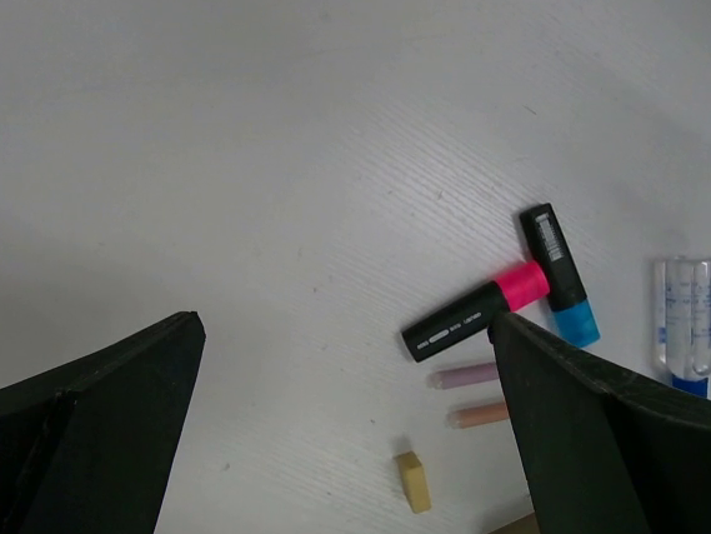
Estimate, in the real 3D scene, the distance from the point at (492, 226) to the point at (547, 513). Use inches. about 9.8 in
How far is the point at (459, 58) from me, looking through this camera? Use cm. about 32.3 cm
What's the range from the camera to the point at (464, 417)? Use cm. about 34.1 cm
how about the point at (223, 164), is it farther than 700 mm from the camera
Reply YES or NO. NO
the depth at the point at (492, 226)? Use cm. about 33.6 cm
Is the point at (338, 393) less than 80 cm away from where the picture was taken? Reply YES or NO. YES
